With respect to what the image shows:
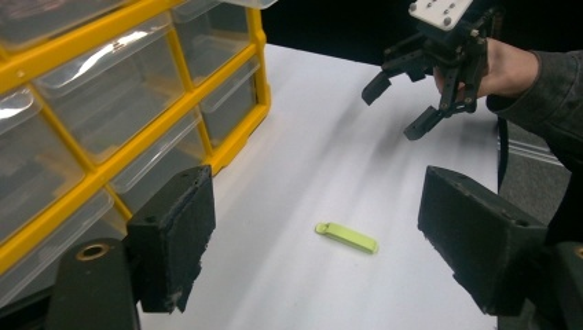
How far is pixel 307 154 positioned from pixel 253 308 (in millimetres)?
208

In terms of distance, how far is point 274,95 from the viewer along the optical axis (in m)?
0.503

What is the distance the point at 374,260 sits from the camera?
0.311 metres

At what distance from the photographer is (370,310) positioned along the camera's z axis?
279 millimetres

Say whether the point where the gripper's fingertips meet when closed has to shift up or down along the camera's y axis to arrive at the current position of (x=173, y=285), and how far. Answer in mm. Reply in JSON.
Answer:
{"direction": "down", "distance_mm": 21}

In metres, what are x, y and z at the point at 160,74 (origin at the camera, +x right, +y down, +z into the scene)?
(-0.121, -0.083, 0.273)

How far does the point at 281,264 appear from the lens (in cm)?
31.0

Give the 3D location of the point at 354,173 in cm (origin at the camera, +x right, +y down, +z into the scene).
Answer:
(8.1, 1.1, 38.8)

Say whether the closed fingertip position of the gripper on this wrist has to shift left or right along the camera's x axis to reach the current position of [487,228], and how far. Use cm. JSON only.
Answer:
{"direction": "right", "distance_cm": 3.8}

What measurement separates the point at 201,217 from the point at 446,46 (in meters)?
0.335

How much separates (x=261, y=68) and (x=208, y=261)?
25.8 centimetres

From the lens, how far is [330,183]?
379mm

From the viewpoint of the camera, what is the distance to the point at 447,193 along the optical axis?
0.087 metres

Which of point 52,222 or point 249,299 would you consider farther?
point 249,299

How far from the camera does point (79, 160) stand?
22.6 cm

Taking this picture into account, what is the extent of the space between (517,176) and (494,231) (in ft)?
4.528

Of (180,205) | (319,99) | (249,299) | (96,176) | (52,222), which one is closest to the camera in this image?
(180,205)

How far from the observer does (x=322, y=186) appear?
0.376m

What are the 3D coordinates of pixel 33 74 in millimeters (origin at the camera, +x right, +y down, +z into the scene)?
(-155, -54, 178)

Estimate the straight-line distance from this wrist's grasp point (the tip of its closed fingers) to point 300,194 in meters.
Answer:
0.257

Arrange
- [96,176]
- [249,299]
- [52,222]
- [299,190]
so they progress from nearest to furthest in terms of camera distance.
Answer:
[52,222] → [96,176] → [249,299] → [299,190]

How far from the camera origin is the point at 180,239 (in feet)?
0.240

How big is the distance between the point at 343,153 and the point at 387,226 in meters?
0.120

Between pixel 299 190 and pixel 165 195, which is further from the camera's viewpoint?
pixel 299 190

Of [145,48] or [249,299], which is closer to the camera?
[145,48]

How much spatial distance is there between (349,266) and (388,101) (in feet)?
0.959

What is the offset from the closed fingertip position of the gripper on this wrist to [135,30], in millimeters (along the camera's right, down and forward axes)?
(-129, -110, 113)
